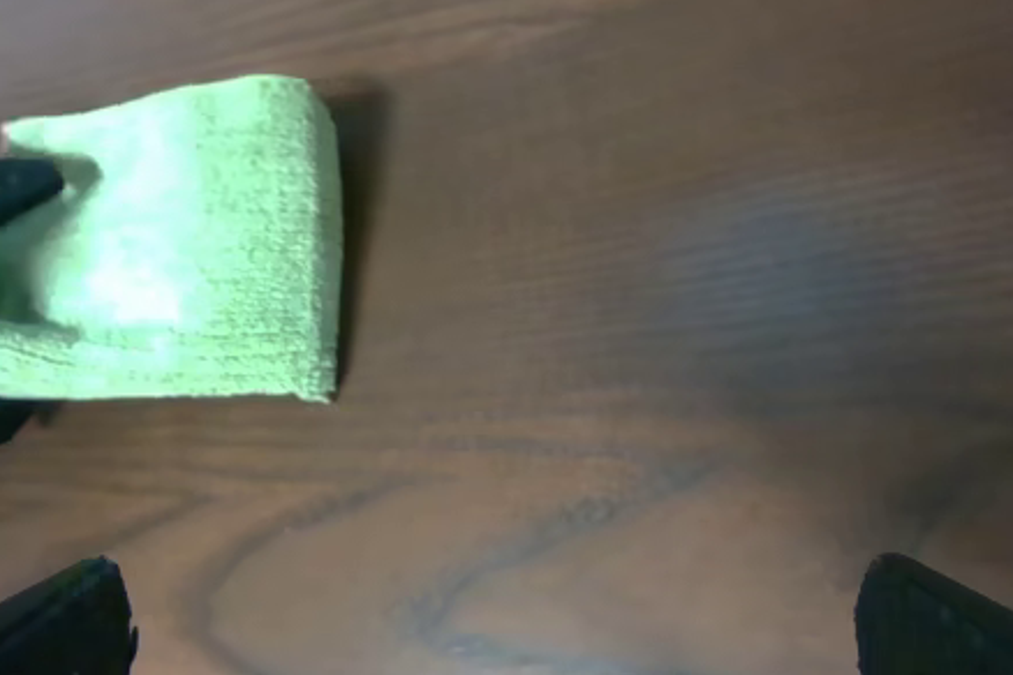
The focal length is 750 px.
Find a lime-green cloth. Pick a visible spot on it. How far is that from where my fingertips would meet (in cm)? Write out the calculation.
Where the fingertips would meet: at (479, 619), depth: about 9.5 cm
Lime-green cloth: at (160, 278), depth: about 28.4 cm
Ahead = object depth - fingertip depth = 28.4 - 9.5 = 18.9 cm
Right of the fingertips: about -12.1 cm
Down from the fingertips: about -6.0 cm
Straight-line distance = sqrt(ahead^2 + right^2 + down^2) = sqrt(18.9^2 + (-12.1)^2 + (-6.0)^2) = 23.2 cm
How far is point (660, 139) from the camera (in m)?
0.271
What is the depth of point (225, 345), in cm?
27.7
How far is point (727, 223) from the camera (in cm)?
25.1
